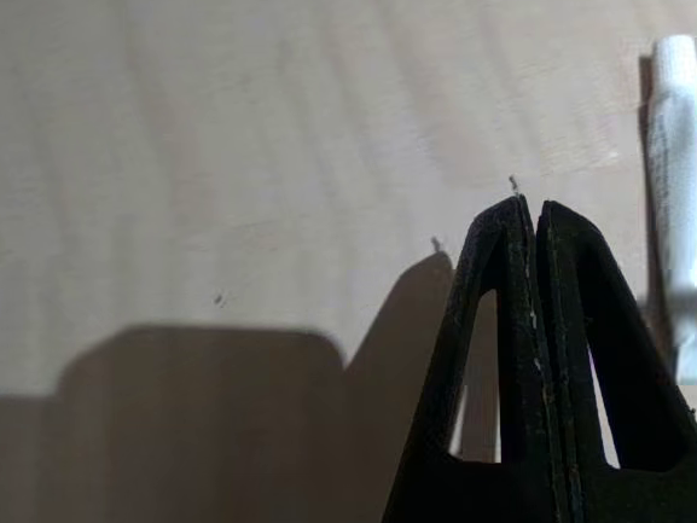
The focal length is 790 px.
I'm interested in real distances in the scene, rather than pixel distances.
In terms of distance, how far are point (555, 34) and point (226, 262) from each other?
8.6 cm

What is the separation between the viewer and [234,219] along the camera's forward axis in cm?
15.6

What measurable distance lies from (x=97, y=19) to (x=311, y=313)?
0.072m

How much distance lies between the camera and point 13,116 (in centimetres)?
15.7

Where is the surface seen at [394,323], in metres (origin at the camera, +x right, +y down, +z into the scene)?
(0.009, 0.012, 0.155)

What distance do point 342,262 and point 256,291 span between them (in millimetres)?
17

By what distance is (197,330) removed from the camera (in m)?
0.152

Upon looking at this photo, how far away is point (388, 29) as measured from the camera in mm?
166

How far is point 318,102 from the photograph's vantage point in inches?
6.37

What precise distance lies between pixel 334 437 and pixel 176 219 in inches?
2.01

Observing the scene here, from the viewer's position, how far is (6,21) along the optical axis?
160 mm

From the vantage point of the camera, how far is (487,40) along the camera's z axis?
16.7 centimetres

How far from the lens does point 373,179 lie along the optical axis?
16.0 cm

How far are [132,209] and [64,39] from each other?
0.037m

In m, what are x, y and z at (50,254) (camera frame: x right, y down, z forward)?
(-0.054, -0.001, 0.153)

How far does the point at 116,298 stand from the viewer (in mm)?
152

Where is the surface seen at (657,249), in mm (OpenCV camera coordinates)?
(66, -3, 161)

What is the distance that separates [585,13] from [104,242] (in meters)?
0.112
